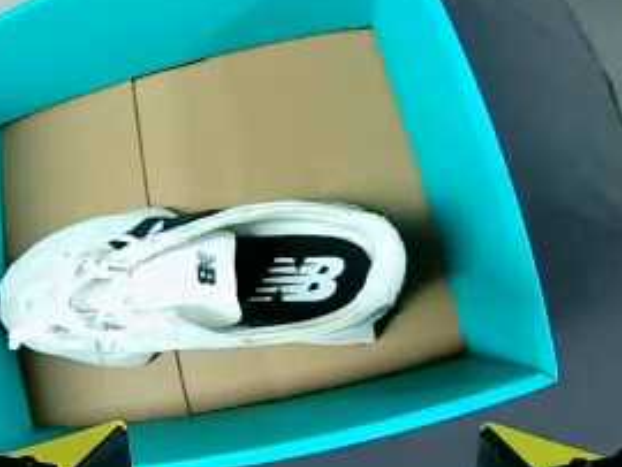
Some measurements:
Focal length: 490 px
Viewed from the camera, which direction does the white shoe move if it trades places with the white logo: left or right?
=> right
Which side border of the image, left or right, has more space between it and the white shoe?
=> right
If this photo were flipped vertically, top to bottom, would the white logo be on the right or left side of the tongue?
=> right
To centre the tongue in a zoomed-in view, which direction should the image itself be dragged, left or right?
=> right
